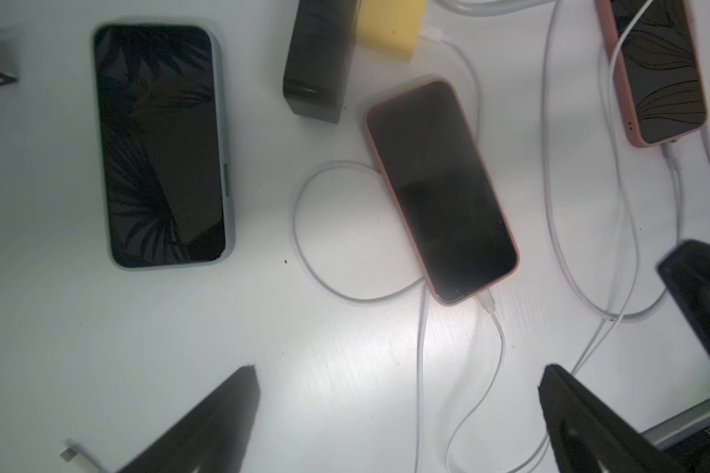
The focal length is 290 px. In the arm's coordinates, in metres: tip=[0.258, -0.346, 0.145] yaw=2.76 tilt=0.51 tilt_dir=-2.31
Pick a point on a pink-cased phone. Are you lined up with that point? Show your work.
Pink-cased phone: at (368, 135)
Spot straight below the gripper: (366, 283)
Error right in the picture ≈ 0.001 m
Error up in the picture ≈ 0.103 m
Picture right, in the arm's axes = (cos(yaw), sin(yaw)) = (cos(2.76), sin(2.76)) = (-0.928, 0.372)
Picture up, in the arm's axes = (-sin(yaw), cos(yaw)) = (-0.372, -0.928)
Move = error right × picture right + error up × picture up = 0.001 × (-0.928, 0.372) + 0.103 × (-0.372, -0.928) = (-0.039, -0.095) m
Target = tip + move = (0.258, -0.346) + (-0.039, -0.095) = (0.219, -0.441) m
Length of the move = √((-0.039)² + (-0.095)²) = 0.103 m
Lined up (within 0.02 m)? 0.103 ≥ 0.02, so no
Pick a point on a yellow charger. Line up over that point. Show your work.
Yellow charger: at (391, 12)
Spot straight below the gripper: (366, 283)
Error right in the picture ≈ 0.015 m
Error up in the picture ≈ 0.174 m
Picture right, in the arm's axes = (cos(yaw), sin(yaw)) = (cos(2.76), sin(2.76)) = (-0.928, 0.372)
Picture up, in the arm's axes = (-sin(yaw), cos(yaw)) = (-0.372, -0.928)
Move = error right × picture right + error up × picture up = 0.015 × (-0.928, 0.372) + 0.174 × (-0.372, -0.928) = (-0.079, -0.156) m
Target = tip + move = (0.258, -0.346) + (-0.079, -0.156) = (0.179, -0.502) m
Length of the move = √((-0.079)² + (-0.156)²) = 0.175 m
Lined up before moving (within 0.02 m)? 0.175 ≥ 0.02, so no
